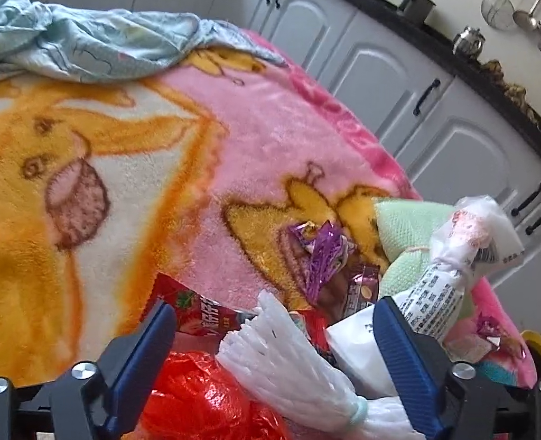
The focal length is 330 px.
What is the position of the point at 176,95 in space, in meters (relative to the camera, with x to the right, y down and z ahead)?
(-0.103, -0.137, 0.329)

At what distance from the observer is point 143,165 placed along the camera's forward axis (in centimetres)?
24.4

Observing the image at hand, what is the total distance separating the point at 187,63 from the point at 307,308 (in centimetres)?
35.0

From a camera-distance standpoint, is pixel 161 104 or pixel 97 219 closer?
pixel 97 219

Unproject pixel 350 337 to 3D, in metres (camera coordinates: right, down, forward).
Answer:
(0.045, 0.066, 0.172)

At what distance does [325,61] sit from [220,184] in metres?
0.961

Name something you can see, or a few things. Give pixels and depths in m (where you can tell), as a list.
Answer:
- white tied bag (434, 297): 0.171 m
- white foam net (297, 371)
- green net (408, 232)
- pink blanket (6, 207): 0.167 m
- light blue cloth (22, 43): 0.247 m

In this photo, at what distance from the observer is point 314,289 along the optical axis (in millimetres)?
221

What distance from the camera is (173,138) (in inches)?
11.00

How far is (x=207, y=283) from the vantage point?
0.664ft

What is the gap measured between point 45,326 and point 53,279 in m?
0.030

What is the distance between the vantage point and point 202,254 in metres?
0.215

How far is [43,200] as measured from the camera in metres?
0.184

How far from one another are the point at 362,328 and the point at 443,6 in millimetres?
1548

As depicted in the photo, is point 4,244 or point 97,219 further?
point 97,219

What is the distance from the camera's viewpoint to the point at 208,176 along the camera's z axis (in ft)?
0.871

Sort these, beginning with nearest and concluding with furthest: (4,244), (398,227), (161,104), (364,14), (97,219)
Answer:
(4,244) → (97,219) → (398,227) → (161,104) → (364,14)

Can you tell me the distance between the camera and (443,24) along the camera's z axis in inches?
43.79
